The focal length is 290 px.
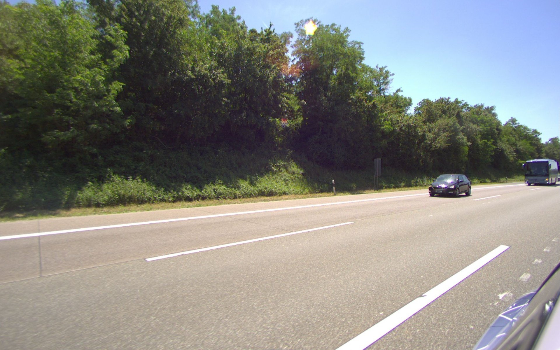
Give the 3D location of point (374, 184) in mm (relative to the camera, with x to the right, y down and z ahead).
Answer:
(9430, 1146, 27638)

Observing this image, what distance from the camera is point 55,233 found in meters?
7.04

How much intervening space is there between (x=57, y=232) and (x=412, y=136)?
37.2 m

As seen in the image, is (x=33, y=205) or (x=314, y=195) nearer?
(x=33, y=205)

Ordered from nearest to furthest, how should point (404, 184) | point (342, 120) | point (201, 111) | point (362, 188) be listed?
point (201, 111) < point (362, 188) < point (342, 120) < point (404, 184)

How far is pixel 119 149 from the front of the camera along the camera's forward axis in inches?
640

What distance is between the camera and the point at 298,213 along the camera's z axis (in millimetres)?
10278

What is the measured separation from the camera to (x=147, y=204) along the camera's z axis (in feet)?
42.6

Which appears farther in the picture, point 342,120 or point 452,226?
point 342,120

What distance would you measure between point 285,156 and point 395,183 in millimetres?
12413

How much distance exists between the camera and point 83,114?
13984 mm

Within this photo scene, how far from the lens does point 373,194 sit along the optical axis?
764 inches

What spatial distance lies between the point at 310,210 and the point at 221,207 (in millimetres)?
3682

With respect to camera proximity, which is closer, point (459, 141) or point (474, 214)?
point (474, 214)

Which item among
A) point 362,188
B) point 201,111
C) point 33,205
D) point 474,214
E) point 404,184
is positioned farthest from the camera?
point 404,184

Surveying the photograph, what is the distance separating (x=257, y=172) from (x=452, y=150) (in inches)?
1498

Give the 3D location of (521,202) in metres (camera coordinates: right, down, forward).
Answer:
(12.23, 1.47, 14.43)

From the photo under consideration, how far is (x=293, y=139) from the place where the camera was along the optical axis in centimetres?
2892

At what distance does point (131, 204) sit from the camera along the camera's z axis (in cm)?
1323

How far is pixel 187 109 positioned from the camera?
18325mm

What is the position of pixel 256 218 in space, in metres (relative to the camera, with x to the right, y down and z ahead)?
(-0.65, 1.45, 9.42)

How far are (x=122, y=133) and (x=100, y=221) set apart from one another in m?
11.1

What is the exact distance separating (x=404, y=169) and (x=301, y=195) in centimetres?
2248
